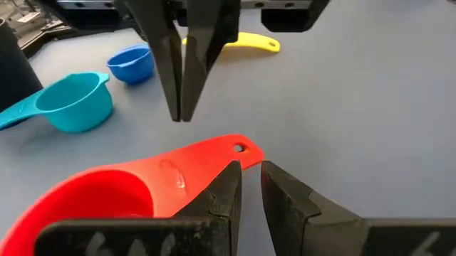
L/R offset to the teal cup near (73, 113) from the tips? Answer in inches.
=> Roughly 6.5 in to the left for the teal cup near (73, 113).
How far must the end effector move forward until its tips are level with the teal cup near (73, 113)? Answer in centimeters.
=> Approximately 12.2 cm.
